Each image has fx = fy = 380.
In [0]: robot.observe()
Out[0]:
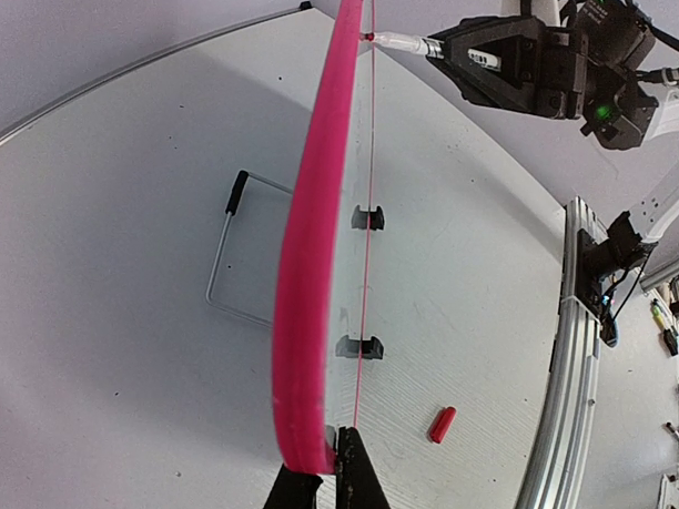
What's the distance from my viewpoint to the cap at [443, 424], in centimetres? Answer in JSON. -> {"answer_cm": 35.0}
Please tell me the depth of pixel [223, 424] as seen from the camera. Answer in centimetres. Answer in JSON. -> {"answer_cm": 27.6}
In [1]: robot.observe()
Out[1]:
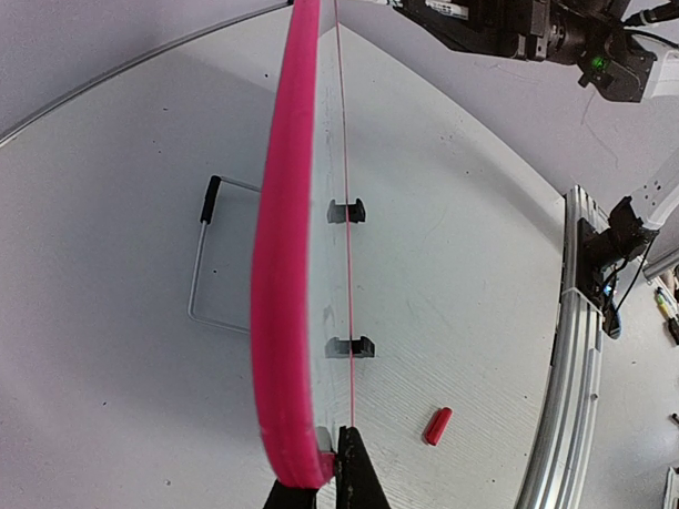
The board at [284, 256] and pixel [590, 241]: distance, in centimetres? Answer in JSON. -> {"answer_cm": 73.1}
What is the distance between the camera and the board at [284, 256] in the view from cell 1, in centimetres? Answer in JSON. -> {"answer_cm": 4.5}
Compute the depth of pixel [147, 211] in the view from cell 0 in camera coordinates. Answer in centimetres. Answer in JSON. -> {"answer_cm": 33.4}
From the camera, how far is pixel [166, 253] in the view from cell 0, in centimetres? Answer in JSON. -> {"answer_cm": 32.5}
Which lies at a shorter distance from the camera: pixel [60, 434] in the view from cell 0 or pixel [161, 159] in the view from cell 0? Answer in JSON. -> {"answer": "pixel [60, 434] in the view from cell 0"}
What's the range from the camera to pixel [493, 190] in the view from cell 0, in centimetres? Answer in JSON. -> {"answer_cm": 61.6}
